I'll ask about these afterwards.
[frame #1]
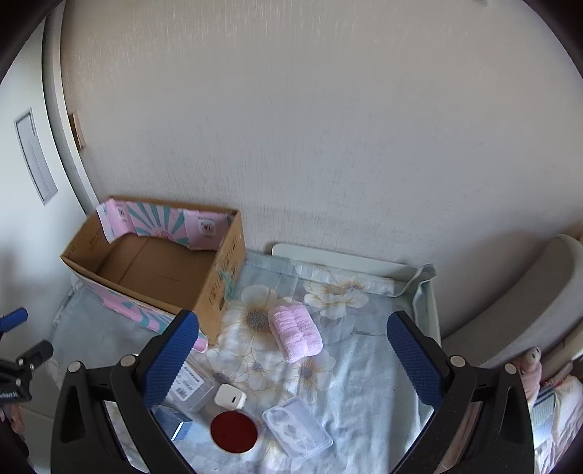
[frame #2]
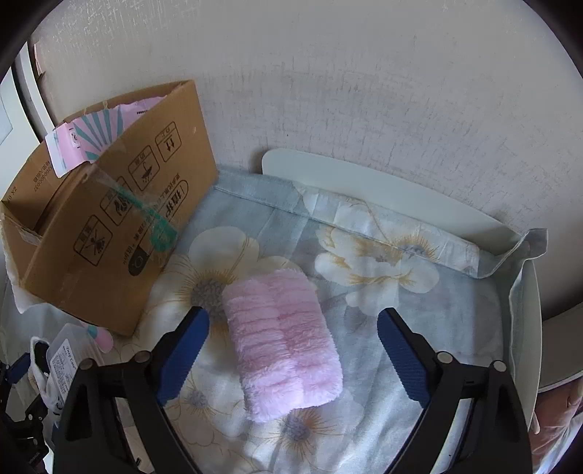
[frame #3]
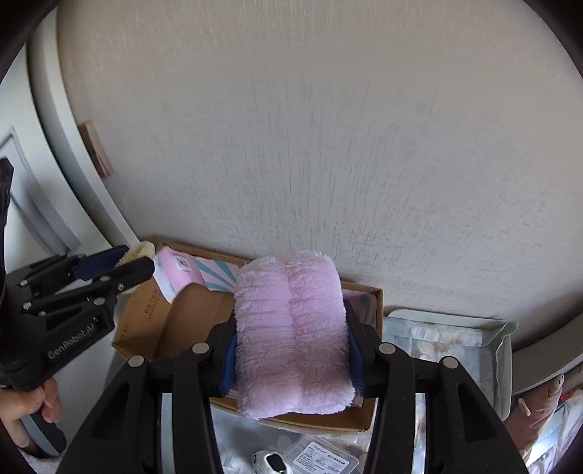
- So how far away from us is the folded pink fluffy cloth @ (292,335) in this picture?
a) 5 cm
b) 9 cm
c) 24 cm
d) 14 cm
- b
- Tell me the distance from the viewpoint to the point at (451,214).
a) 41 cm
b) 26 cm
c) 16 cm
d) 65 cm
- c
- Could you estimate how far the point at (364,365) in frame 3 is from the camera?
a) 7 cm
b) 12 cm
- a
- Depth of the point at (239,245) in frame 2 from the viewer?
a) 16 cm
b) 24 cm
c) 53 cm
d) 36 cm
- a
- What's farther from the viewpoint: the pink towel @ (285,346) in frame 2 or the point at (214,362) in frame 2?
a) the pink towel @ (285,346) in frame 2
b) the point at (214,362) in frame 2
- b
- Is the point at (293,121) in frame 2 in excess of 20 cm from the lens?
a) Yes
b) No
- b
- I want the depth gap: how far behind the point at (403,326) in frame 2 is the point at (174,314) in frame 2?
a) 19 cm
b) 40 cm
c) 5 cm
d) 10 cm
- c
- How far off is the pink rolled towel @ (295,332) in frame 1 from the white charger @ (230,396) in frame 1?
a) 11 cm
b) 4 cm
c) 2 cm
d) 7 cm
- a
